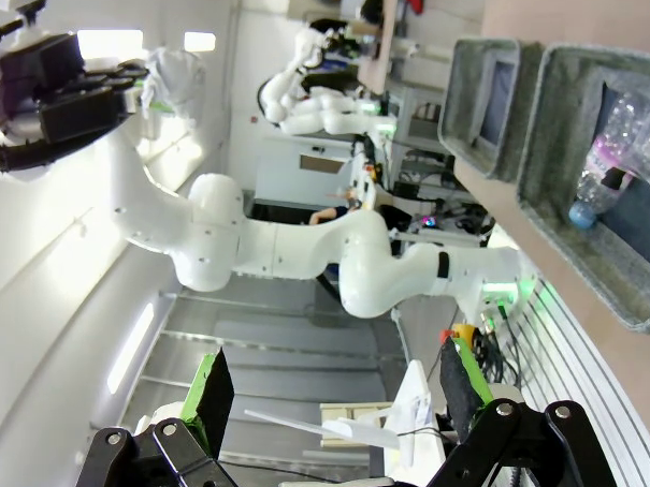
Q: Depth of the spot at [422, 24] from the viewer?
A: 3.88m
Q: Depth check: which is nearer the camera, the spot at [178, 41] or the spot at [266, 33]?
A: the spot at [178, 41]
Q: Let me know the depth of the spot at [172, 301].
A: 3.65m
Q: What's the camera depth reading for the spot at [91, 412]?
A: 2.23m
